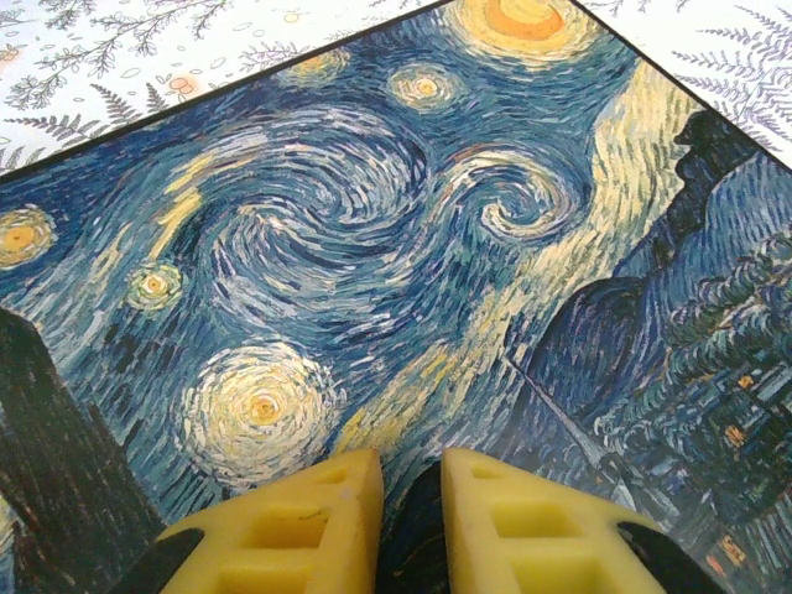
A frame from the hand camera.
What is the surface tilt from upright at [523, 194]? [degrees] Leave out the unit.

88

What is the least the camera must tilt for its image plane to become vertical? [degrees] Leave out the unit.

64

